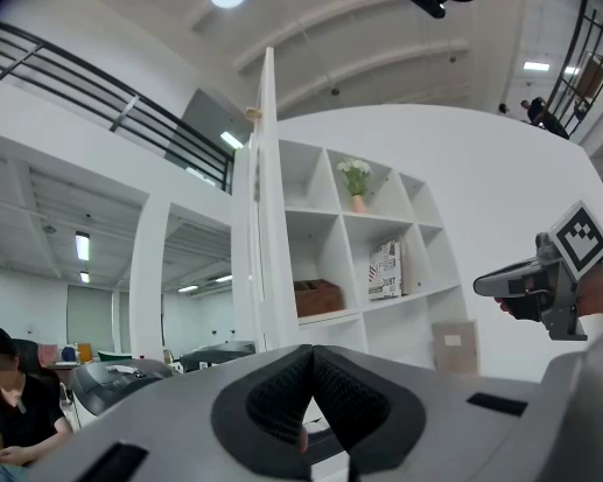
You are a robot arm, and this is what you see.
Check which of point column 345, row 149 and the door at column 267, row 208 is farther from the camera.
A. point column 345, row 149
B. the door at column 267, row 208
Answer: A.
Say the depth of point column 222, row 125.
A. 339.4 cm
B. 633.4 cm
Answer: A.
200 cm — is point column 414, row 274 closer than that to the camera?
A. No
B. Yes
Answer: B.
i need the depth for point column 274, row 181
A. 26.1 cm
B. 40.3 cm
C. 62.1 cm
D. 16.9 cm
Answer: D.
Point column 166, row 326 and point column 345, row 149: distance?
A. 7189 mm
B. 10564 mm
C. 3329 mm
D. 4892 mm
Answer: A.
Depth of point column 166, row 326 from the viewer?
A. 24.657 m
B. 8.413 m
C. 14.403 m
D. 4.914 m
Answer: D.
